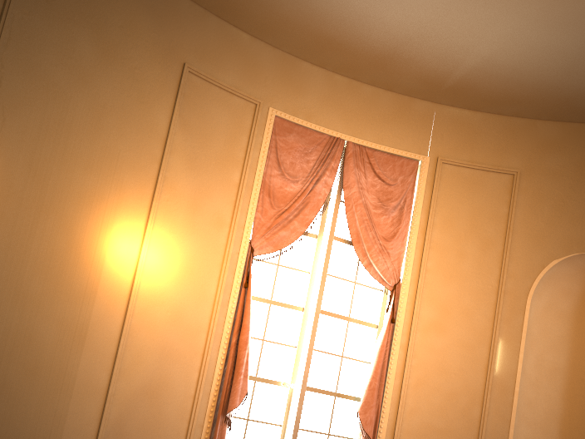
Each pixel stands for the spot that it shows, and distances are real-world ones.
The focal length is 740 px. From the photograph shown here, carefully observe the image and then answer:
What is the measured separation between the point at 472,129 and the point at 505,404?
7.65ft

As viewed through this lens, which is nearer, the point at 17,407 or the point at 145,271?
the point at 17,407

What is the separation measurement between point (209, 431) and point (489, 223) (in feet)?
9.29

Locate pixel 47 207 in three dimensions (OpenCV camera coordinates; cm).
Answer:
(-152, -7, 466)

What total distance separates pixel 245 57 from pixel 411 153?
1575mm

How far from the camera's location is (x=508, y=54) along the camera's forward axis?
215 inches

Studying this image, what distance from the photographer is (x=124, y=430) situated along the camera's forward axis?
16.2 feet

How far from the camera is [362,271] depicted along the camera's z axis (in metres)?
5.96

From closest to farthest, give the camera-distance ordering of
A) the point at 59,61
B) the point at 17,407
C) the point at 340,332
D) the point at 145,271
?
the point at 17,407 → the point at 59,61 → the point at 145,271 → the point at 340,332

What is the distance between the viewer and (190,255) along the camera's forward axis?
5.39m

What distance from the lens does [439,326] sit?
5874 mm

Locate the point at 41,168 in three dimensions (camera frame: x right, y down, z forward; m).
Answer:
(-1.54, -0.31, 4.64)

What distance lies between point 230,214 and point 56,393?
5.99 ft

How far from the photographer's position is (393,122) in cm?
630

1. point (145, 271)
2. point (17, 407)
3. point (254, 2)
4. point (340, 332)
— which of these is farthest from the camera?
point (340, 332)

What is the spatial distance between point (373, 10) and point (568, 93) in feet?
5.72

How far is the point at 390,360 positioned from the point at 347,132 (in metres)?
1.90

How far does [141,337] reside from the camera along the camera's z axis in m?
5.08

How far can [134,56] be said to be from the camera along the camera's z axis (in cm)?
524

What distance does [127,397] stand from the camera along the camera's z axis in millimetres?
4968

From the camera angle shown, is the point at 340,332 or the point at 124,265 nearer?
the point at 124,265

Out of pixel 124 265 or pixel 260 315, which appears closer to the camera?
pixel 124 265

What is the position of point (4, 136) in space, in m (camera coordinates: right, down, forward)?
(-1.67, -0.47, 4.41)
